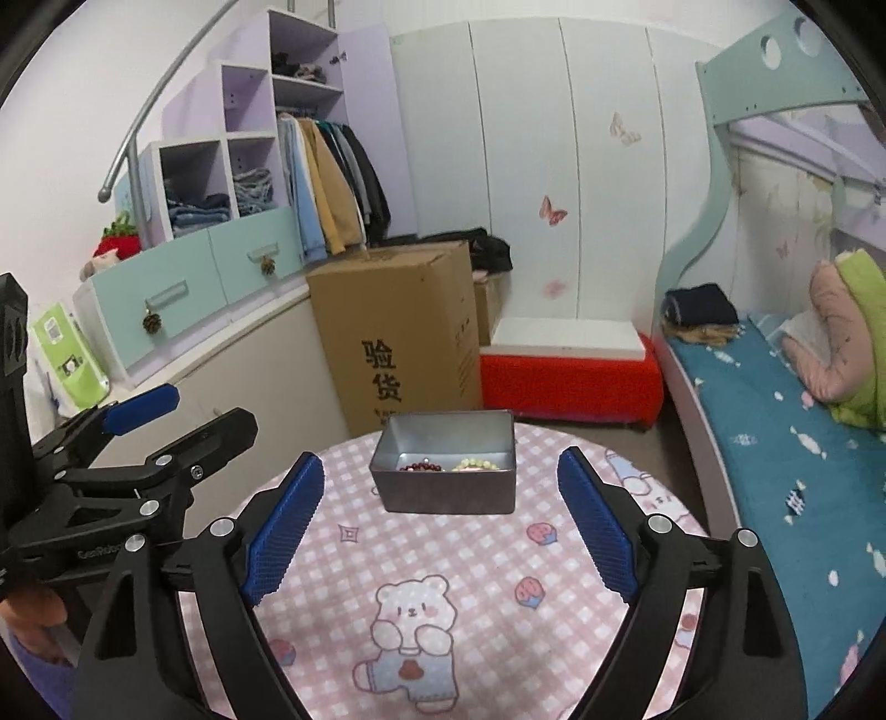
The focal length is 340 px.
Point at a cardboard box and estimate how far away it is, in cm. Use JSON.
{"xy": [395, 313], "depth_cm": 96.3}
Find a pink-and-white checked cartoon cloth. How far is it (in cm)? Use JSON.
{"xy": [392, 616], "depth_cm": 24.7}
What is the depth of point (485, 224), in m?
1.459
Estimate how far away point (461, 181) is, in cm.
138.4
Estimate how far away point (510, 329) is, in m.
1.506
